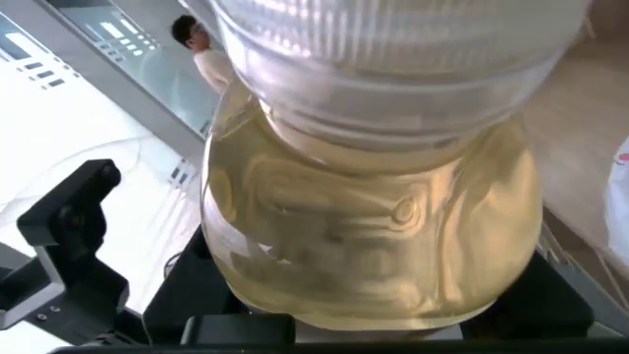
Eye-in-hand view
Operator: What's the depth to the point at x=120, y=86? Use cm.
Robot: 128.8 centimetres.
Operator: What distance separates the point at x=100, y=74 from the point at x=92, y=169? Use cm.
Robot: 125.6 centimetres.
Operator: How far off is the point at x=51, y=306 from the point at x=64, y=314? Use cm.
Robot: 1.2 centimetres.
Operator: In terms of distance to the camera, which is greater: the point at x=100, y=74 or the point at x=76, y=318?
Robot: The point at x=100, y=74.
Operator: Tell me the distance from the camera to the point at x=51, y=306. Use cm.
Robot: 25.0 centimetres.
